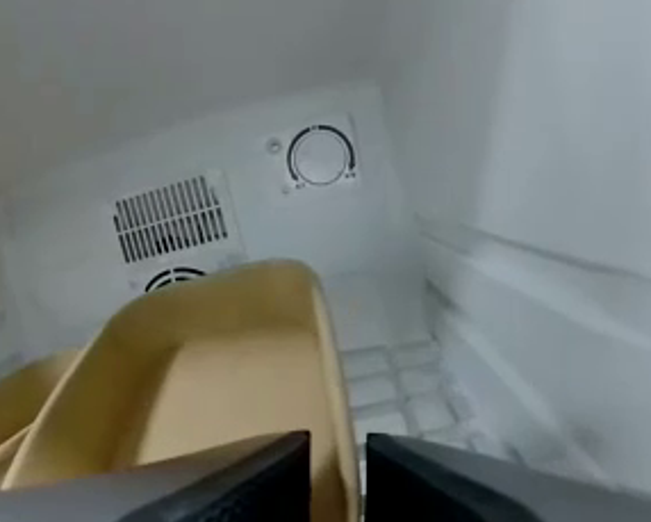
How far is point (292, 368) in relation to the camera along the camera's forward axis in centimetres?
15.6

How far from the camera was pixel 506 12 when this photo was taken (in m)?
0.065

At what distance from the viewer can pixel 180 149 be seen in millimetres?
232

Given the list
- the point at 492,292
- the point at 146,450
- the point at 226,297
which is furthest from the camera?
the point at 226,297

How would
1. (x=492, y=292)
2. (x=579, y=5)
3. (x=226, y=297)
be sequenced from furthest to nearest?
(x=226, y=297), (x=492, y=292), (x=579, y=5)

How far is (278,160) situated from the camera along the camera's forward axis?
0.765 ft

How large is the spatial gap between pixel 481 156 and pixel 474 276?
51 millimetres

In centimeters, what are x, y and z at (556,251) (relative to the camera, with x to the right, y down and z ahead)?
(5.6, -0.2, 7.4)

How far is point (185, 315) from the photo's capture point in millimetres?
175

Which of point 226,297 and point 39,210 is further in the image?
point 39,210

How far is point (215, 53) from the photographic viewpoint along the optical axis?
0.175 metres

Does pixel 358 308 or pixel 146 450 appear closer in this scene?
pixel 146 450

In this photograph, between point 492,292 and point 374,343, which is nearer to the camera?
point 492,292

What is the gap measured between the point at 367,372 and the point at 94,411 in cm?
19.0

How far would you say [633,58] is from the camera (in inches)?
1.53

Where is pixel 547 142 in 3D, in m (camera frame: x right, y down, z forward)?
(0.050, -0.027, 0.067)

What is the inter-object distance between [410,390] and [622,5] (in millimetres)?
263

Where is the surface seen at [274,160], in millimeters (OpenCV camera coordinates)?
(-36, -70, 233)

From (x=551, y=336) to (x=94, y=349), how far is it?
188 millimetres

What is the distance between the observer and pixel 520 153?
0.079 m

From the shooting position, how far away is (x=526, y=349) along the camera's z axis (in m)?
0.097

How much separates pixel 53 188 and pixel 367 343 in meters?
0.282

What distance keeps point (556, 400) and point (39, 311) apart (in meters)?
0.373
